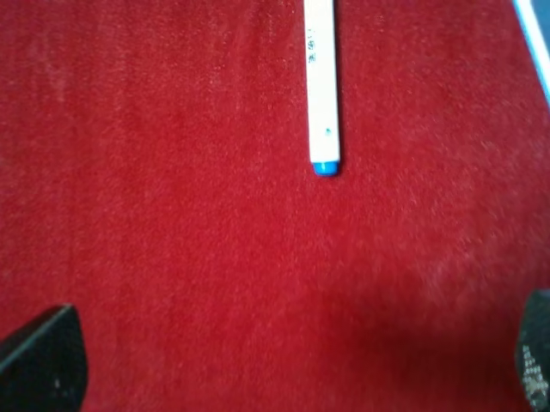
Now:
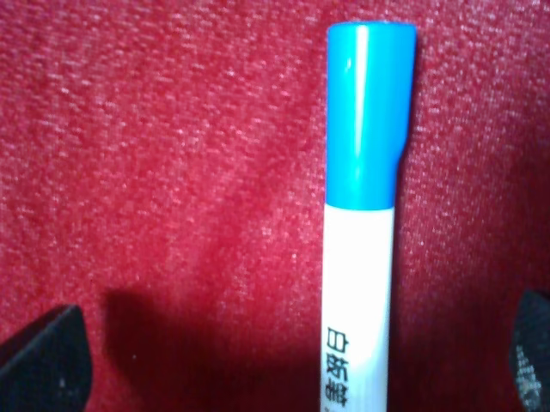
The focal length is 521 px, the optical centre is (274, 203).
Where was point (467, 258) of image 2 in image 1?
[371, 12]
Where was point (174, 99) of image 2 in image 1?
out of view
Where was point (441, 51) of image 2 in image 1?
out of view
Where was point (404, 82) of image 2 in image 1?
out of view
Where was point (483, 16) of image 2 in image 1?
out of view
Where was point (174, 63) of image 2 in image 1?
out of view
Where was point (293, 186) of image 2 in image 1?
out of view
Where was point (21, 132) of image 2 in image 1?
out of view
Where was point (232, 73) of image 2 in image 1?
out of view
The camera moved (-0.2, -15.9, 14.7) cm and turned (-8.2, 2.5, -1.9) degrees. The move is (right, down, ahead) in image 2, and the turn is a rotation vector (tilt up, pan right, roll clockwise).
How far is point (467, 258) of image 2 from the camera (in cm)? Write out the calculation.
Same point in image 1: (371, 12)
Lens distortion: small
Corrected for the turn = (371, 12) rotated by (8.2, -2.5, 1.9) degrees = (361, -73)
Disparity in y = -73 - 258 = -331 px
Pixels from centre = -73 - 203 = -276 px
Depth = (focal length × move down - pixels from centre × move ahead) / disparity = (521 × (-15.9) - (-276) × 14.7) / (-331) = (-8283.9 - (-4057.2)) / (-331) = -4226.7 / (-331) = 12.8 cm
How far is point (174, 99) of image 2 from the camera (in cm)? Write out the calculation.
Same point in image 1: out of view, so can't triangulate
Depth by eye ≈ 12.3 cm
